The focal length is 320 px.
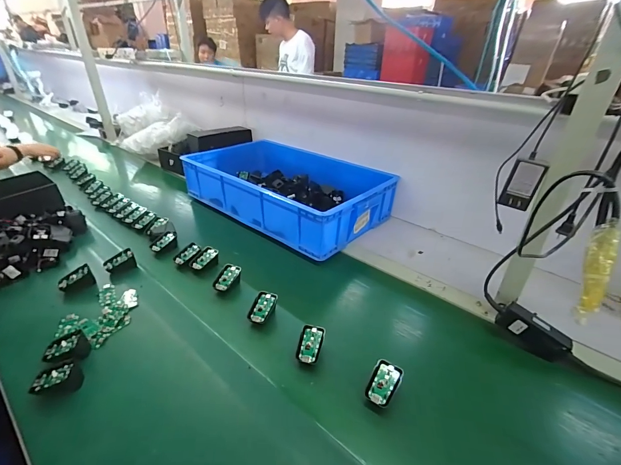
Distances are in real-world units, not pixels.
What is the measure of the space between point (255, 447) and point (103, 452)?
21.5cm

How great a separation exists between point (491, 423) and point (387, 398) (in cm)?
40.5

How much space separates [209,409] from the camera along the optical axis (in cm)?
50.0

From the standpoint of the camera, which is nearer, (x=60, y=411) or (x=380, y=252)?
(x=60, y=411)

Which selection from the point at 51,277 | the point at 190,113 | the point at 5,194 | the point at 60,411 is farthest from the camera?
the point at 190,113

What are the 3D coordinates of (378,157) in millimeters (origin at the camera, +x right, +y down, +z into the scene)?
(232, -256, 1088)

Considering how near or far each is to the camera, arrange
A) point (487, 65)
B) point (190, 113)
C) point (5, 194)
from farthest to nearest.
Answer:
point (190, 113), point (487, 65), point (5, 194)

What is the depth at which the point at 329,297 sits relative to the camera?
886 millimetres

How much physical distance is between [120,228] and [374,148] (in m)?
0.85

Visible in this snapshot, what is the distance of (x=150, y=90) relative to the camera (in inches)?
71.60

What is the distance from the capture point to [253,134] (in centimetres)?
139.9

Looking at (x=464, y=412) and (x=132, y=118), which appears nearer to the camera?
(x=464, y=412)

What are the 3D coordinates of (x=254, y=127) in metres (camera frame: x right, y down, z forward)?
(-0.242, -0.455, 1.388)

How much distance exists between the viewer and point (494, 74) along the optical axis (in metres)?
1.23

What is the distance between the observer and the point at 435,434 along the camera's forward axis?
884 millimetres

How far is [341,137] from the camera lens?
1178 millimetres

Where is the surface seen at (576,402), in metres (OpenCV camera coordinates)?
(0.448, 0.287, 0.539)

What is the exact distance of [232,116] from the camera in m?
1.45

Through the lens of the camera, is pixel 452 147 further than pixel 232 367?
Yes

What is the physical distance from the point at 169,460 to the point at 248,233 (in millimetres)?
681

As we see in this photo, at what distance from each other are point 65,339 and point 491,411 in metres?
0.89

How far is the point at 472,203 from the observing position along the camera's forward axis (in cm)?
76.5

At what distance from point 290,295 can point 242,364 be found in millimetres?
383
